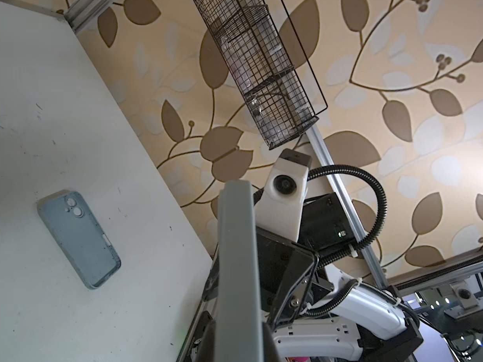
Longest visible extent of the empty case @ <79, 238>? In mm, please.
It's 157 millimetres long.
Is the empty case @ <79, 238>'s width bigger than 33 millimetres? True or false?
True
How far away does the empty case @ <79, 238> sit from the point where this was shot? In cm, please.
42.7 centimetres.
